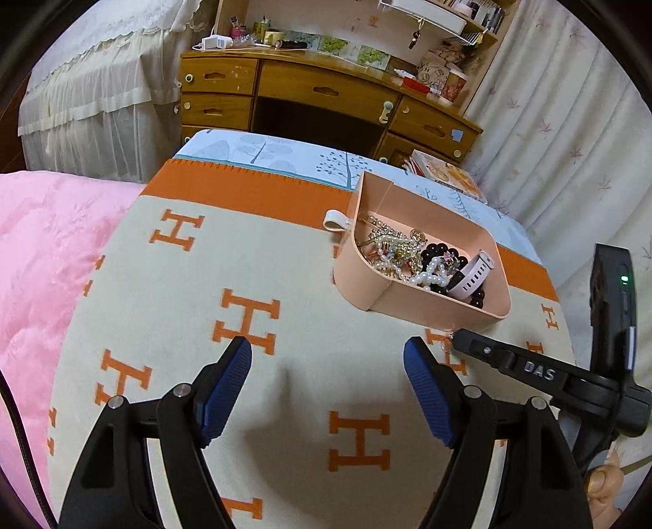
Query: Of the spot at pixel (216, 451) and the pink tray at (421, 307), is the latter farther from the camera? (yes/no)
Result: Yes
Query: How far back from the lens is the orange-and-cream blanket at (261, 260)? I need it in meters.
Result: ~0.209 m
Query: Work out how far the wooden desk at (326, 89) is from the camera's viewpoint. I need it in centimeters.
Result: ~68.7 cm
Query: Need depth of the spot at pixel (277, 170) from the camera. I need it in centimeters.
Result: ~28.9 cm
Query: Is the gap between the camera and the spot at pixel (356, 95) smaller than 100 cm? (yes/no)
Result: Yes
